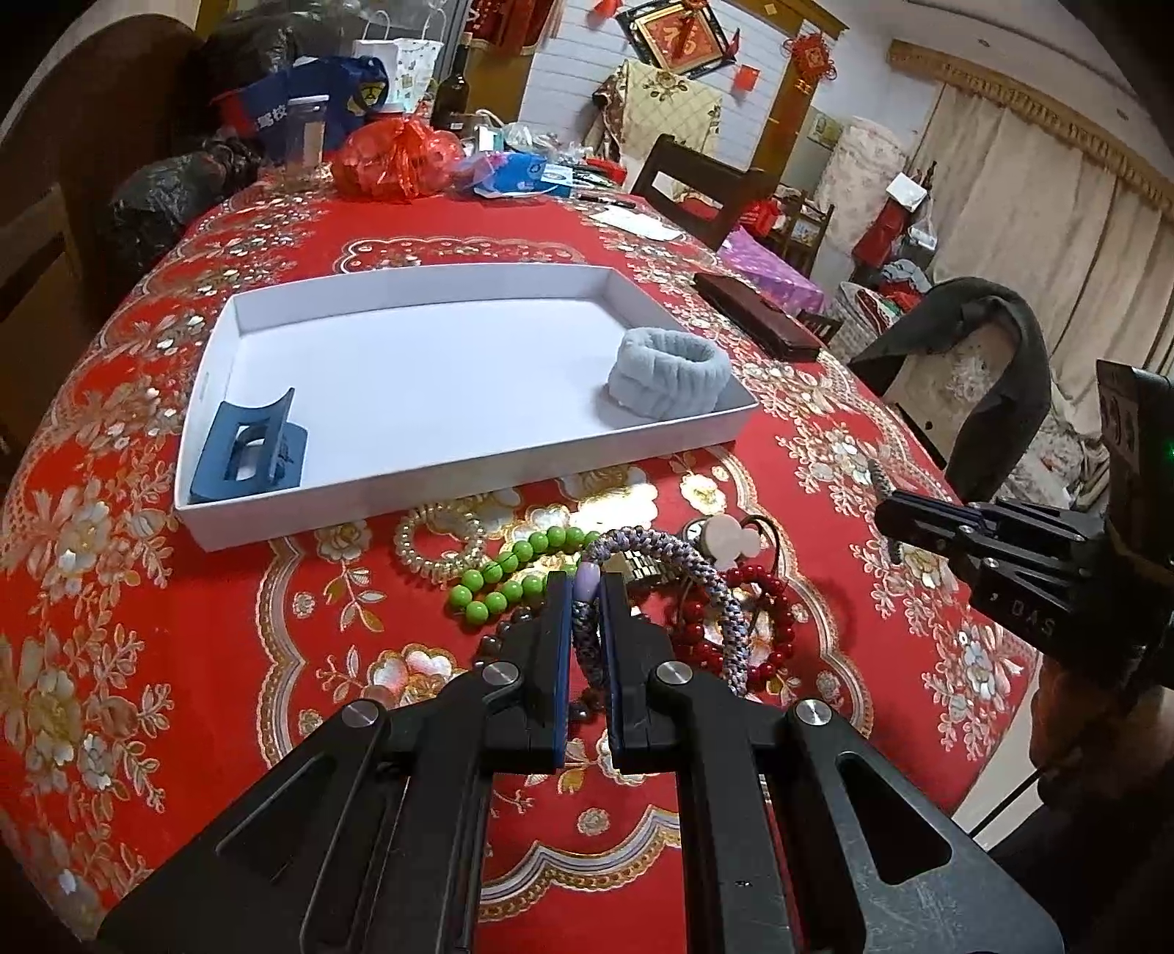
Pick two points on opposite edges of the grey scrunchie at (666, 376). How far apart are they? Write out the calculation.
Physical size ≈ 7.0 cm
Opposite edges: (617, 358), (721, 393)
Size in pixels = √((721 - 617)² + (393 - 358)²) = 110 px
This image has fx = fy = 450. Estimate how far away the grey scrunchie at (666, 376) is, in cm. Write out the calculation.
Depth = focal length × physical size / size in pixels = 450 × 7.0 / 110 = 28.6 cm
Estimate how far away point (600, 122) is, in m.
2.126
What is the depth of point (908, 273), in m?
2.224
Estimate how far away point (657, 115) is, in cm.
214.5
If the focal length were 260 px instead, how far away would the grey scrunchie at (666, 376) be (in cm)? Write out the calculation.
Depth = focal length × physical size / size in pixels = 260 × 7.0 / 110 = 16.5 cm
